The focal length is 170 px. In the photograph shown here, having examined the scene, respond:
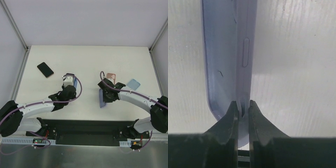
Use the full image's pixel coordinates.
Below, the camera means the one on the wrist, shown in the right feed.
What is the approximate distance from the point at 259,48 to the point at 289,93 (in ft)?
0.213

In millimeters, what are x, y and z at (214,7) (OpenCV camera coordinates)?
(-32, -65, 141)

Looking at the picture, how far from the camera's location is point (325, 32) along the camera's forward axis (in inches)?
6.24

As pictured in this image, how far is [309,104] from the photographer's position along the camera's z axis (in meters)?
0.201

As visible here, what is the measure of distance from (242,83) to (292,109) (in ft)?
0.372

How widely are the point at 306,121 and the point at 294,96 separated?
0.044m

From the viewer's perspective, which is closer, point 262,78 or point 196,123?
point 262,78

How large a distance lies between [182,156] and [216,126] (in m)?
0.058

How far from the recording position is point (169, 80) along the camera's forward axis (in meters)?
0.184

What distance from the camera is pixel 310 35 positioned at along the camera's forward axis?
0.160 m

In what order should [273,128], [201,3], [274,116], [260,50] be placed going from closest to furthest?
[273,128]
[201,3]
[260,50]
[274,116]

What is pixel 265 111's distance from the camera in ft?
0.671

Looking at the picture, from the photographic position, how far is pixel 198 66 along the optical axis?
0.176m

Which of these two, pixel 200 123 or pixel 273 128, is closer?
pixel 273 128

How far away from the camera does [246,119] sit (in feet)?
0.397

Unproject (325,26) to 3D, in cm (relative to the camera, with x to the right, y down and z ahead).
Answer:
(6.8, -5.3, 15.6)

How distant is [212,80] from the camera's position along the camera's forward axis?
0.182 m

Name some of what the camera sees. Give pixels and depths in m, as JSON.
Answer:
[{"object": "empty lavender phone case", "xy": [224, 44], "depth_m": 0.152}]
